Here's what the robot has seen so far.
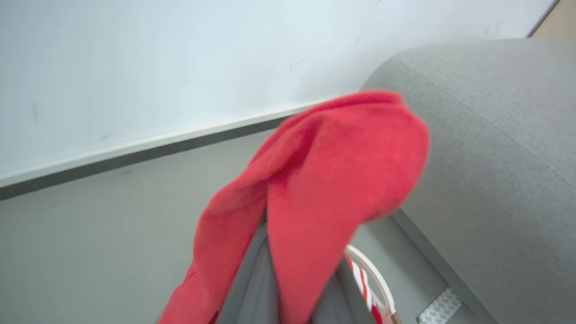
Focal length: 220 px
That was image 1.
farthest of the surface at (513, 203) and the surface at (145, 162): the surface at (145, 162)
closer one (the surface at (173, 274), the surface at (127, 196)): the surface at (173, 274)
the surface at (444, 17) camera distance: 70.0 centimeters
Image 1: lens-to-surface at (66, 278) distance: 38.4 centimeters
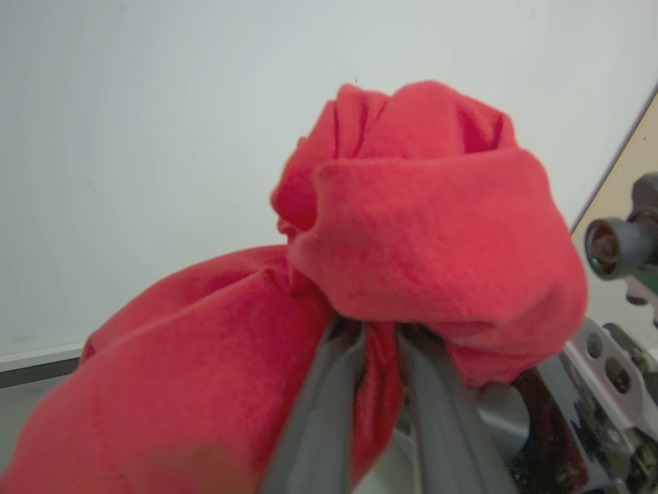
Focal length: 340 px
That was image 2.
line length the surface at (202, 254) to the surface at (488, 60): 75.6 centimeters
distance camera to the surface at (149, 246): 61.0 centimeters
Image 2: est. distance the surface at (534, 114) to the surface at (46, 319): 122.7 centimeters
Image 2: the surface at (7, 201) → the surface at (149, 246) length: 18.7 centimeters
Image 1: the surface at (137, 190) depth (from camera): 51.7 centimeters
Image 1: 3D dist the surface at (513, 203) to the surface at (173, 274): 56.9 centimeters
